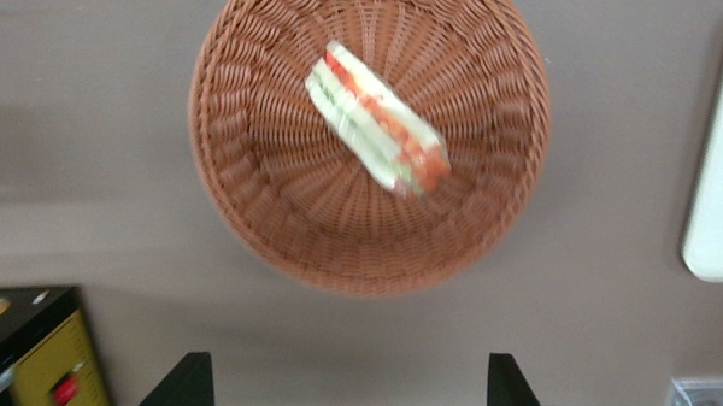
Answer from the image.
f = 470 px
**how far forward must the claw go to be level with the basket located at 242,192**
10.4 in

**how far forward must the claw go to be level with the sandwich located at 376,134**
7.3 in

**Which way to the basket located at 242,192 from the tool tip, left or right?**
left

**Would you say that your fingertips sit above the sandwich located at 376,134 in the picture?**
no

